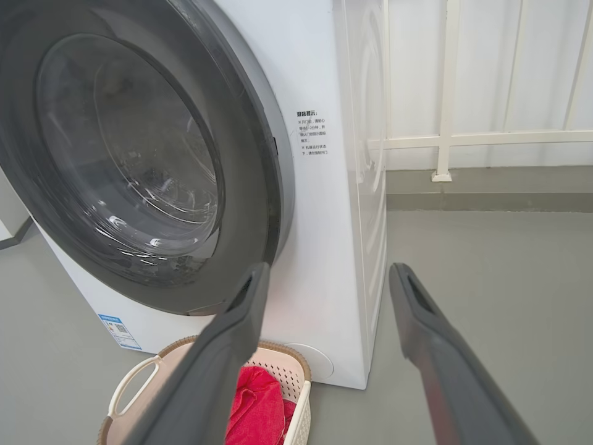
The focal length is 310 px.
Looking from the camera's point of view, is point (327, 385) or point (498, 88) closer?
point (327, 385)

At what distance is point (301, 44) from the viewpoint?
1.016ft

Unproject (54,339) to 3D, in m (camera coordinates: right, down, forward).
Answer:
(-0.714, 0.344, 0.899)

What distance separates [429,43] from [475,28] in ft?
0.505

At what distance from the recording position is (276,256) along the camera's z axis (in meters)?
0.396

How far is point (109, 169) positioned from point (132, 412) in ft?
1.354

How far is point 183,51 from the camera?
0.309m

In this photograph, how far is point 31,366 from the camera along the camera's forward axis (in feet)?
2.667

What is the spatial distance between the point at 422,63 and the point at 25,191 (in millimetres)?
1218

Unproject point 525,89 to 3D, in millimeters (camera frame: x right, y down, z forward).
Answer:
(817, -480, 1051)

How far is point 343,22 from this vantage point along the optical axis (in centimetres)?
31.0

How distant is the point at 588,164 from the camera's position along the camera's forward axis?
1.139 m

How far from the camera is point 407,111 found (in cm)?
121.8

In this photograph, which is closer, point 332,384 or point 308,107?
point 308,107

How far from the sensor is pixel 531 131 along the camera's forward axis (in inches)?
42.62

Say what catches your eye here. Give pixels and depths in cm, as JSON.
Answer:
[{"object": "white railing", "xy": [450, 93], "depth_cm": 107.1}]

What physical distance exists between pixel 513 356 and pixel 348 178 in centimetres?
54.8

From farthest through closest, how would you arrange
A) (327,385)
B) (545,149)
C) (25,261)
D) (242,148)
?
(25,261), (545,149), (327,385), (242,148)
